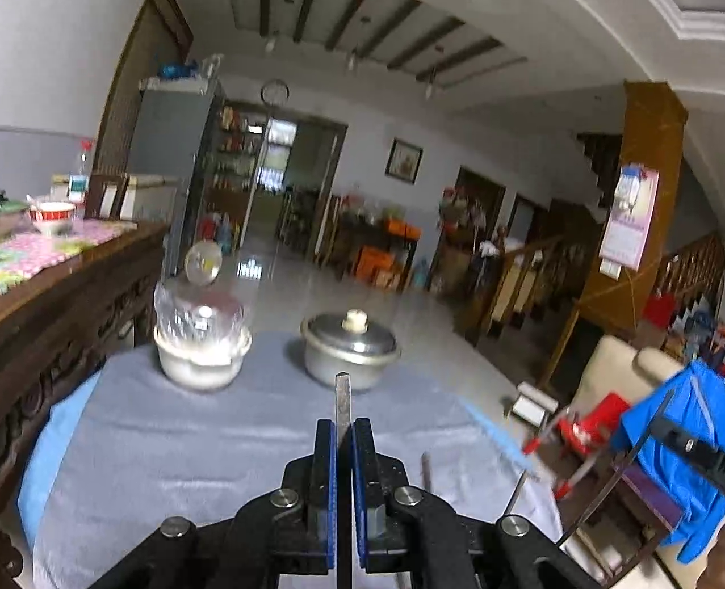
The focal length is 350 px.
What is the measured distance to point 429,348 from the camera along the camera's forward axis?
2.88 meters

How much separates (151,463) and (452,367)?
99.09 inches

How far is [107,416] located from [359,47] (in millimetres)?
4127

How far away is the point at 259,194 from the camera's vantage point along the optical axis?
4.82 metres

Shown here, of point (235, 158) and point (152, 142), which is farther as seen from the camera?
point (235, 158)

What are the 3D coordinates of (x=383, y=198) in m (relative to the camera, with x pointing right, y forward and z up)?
(0.314, 4.935, 1.393)

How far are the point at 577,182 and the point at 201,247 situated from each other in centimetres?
579.1

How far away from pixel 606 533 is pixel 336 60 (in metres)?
5.06

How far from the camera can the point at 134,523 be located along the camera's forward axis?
26.1 centimetres

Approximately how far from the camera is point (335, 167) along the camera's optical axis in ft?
15.24

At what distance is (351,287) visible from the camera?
406.5cm

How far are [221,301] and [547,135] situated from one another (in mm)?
5631

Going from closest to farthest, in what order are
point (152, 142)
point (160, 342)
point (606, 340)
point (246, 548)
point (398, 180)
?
1. point (246, 548)
2. point (160, 342)
3. point (606, 340)
4. point (152, 142)
5. point (398, 180)

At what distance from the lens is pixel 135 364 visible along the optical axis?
1.795 feet

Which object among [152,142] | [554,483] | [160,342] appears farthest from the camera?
[152,142]

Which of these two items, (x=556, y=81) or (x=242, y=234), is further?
(x=242, y=234)

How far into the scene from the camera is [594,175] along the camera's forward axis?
4.50 metres

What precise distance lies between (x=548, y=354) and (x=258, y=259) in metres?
3.40

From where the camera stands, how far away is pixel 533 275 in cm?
340.8

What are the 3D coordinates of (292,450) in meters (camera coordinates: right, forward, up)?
(-0.105, 0.482, -0.235)

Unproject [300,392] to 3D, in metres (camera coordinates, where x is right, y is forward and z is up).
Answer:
(-0.119, 0.644, -0.189)

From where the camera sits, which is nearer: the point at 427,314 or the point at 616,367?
the point at 616,367

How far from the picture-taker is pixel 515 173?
17.389 ft
